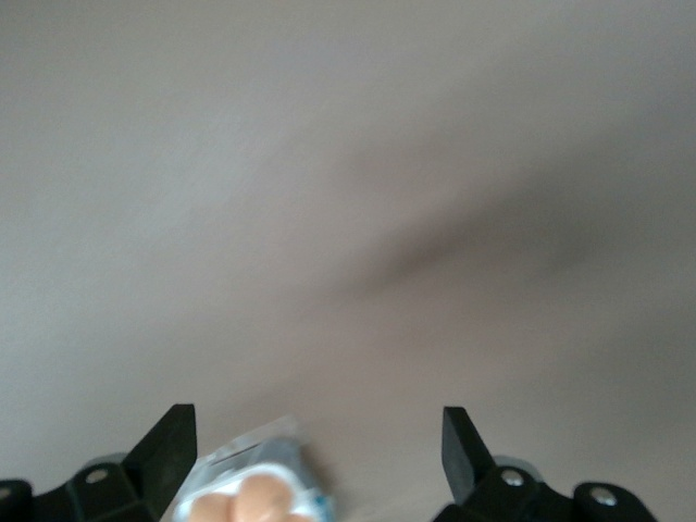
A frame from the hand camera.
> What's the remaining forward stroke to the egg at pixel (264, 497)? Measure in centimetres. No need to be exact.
13
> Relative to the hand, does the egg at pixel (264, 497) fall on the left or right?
left
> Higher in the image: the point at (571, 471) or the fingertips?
the fingertips
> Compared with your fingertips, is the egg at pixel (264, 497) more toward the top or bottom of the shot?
bottom
